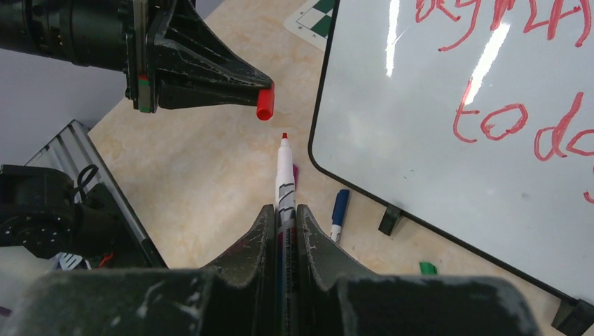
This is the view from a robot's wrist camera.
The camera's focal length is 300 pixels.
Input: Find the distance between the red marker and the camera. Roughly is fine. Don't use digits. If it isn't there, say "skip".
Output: Fifteen centimetres.
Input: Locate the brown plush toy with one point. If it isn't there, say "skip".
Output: skip
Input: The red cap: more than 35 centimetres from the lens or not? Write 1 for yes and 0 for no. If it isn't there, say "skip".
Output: 0
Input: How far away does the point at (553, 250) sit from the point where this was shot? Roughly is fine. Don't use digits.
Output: Twenty-two centimetres.
